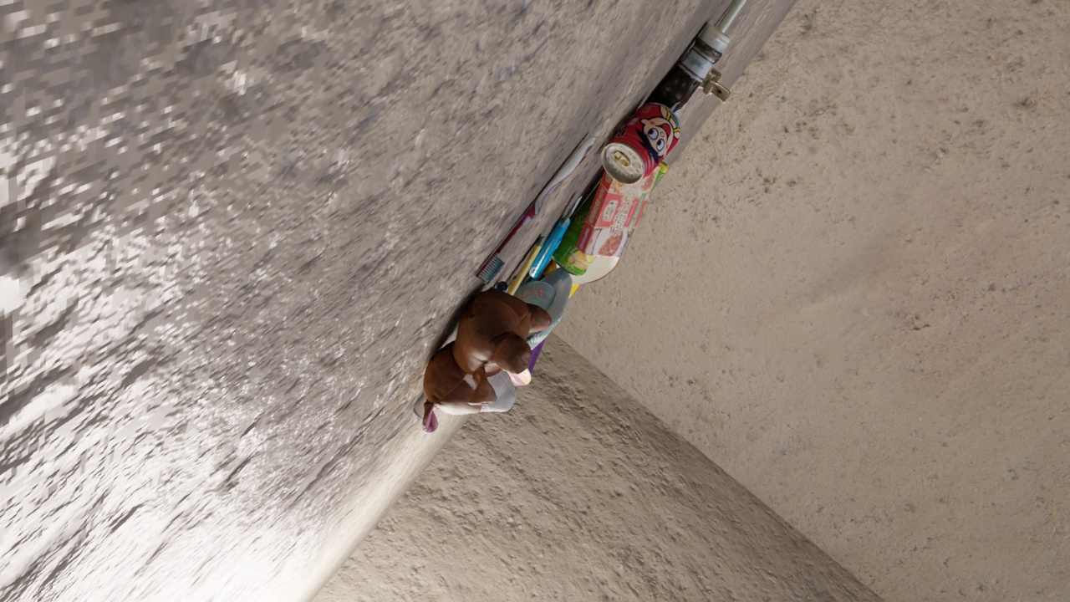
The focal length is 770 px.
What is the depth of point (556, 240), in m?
1.094
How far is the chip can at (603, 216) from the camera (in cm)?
117.2
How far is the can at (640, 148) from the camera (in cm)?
94.6
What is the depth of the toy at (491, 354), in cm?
91.4
